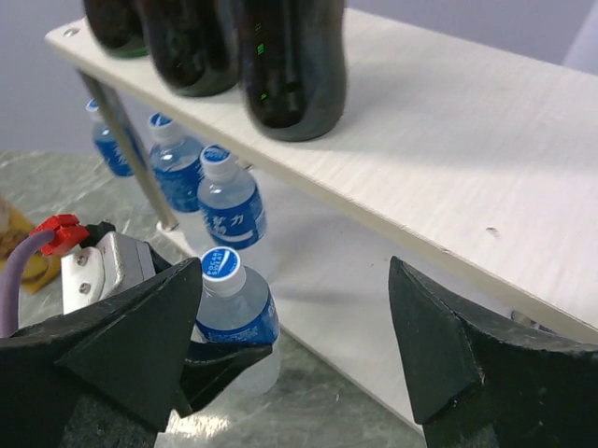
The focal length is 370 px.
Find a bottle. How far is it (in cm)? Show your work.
Position in the image: (293, 70)
Opposite edges: (240, 71), (344, 68)
Apparent size = √((344 − 240)² + (71 − 68)²) = 104 px
True size ≈ 5.8 cm
Depth = focal length × true size ÷ apparent size = 370 × 5.8 ÷ 104 = 20.6 cm
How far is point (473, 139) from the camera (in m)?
0.217
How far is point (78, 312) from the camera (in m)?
0.092
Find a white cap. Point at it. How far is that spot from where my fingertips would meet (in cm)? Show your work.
Where the fingertips would meet: at (292, 267), depth ≈ 14.9 cm
White cap: at (225, 275), depth ≈ 24.9 cm
Forward = object depth − fingertip depth = 24.9 − 14.9 = 10.0 cm
Right of the fingertips ≈ -4.9 cm
Down from the fingertips ≈ 1.8 cm
Straight-line distance = √(forward² + right² + down²) = √(10.0² + (-4.9)² + 1.8²) = 11.3 cm
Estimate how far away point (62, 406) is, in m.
0.067
